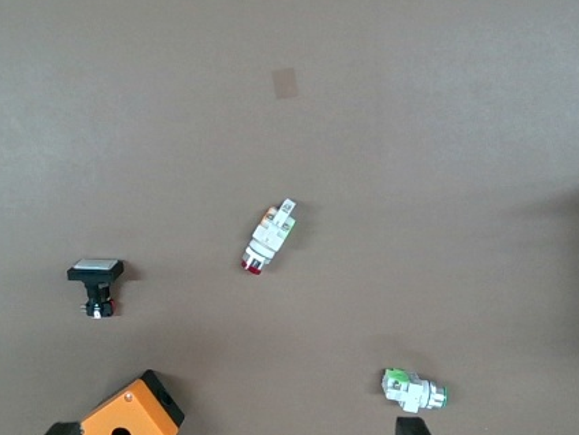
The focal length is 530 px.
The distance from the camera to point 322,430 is 58.4 cm.
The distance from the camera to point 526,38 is 53.5 cm.
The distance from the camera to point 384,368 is 57.4 cm.
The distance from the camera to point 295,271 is 56.9 cm.
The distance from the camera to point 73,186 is 57.3 cm.
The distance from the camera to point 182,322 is 58.1 cm.
